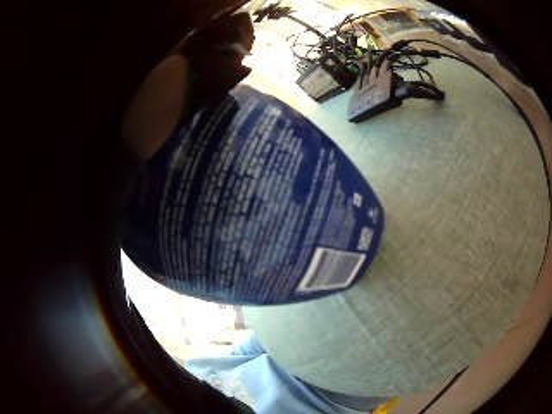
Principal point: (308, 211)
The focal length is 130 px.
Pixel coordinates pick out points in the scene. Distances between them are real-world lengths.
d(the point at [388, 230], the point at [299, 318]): 12.7 centimetres.
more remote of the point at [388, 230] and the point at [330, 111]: The point at [330, 111].
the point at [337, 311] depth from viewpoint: 9.2 centimetres.
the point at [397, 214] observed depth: 8.4 centimetres.
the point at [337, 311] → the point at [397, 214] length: 9.3 centimetres.
